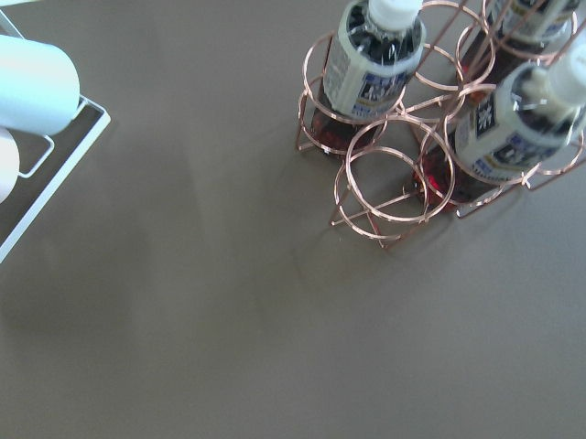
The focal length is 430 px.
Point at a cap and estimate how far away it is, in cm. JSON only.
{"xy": [389, 14], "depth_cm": 25.2}
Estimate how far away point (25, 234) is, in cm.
41.6
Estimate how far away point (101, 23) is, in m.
0.482
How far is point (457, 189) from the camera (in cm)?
37.7
